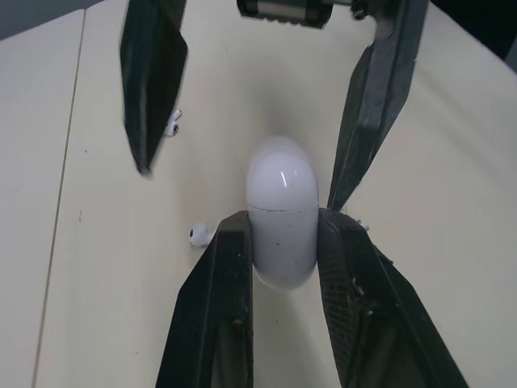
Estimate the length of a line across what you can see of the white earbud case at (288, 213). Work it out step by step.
True size ≈ 1.8 cm
Endpoints: (248, 213), (317, 213)
Apparent size = 317 - 248 = 69 px
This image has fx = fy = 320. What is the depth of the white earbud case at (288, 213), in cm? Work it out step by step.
Distance = focal length · true size / apparent size = 320 · 1.8 / 69 = 8.3 cm
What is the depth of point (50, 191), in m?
0.29
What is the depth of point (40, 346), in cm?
21.4
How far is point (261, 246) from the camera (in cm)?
8.5
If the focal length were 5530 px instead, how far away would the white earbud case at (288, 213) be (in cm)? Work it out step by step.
Distance = focal length · true size / apparent size = 5530 · 1.8 / 69 = 144.3 cm
